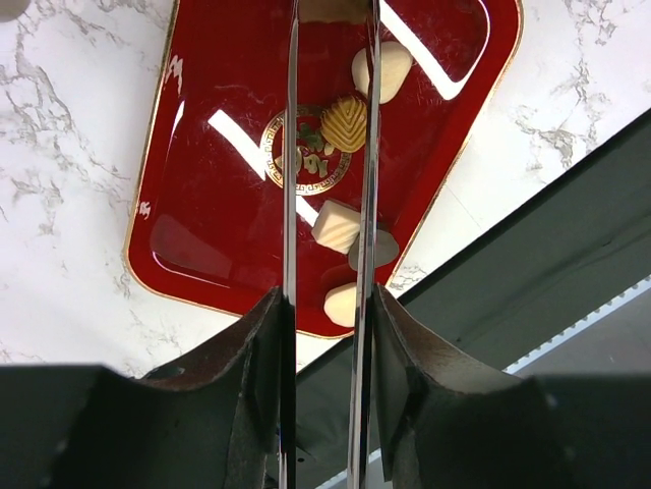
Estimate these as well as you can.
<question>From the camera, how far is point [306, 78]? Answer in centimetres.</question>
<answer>22.3 cm</answer>
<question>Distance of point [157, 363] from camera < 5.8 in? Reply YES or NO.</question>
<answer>NO</answer>
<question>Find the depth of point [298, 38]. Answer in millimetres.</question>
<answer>212 mm</answer>
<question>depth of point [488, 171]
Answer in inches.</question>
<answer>10.3 in</answer>
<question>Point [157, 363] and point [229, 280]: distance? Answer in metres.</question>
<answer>0.101 m</answer>
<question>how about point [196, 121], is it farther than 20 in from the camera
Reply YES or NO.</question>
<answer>NO</answer>
